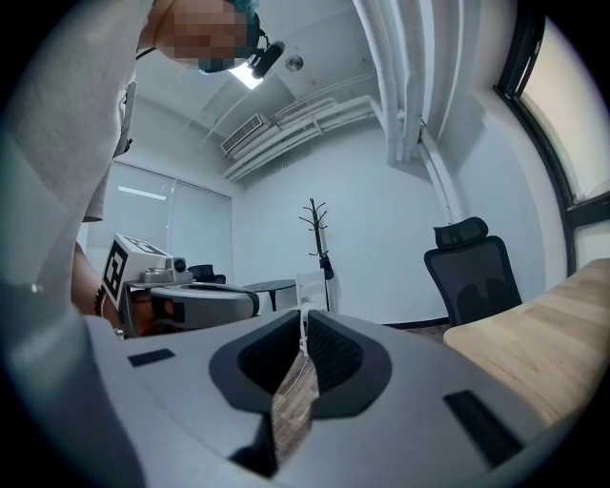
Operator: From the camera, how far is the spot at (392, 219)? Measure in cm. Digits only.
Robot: 148.8
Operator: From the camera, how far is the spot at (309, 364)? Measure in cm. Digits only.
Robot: 107.1
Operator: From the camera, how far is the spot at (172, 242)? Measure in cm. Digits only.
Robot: 169.1
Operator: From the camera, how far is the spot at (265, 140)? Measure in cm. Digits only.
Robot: 193.2
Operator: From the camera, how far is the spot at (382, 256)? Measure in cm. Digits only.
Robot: 151.5
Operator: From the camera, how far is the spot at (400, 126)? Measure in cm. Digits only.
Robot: 106.6
